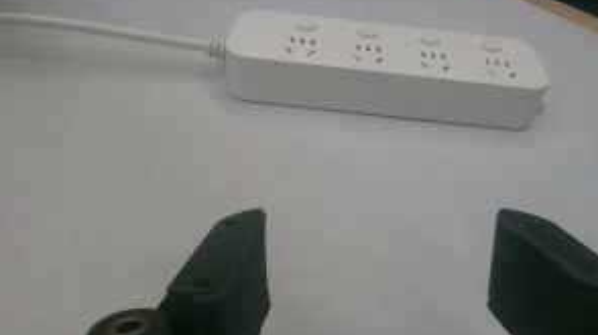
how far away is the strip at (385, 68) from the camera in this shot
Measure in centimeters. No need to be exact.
around 26 cm
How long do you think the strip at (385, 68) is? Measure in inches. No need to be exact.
around 8 in
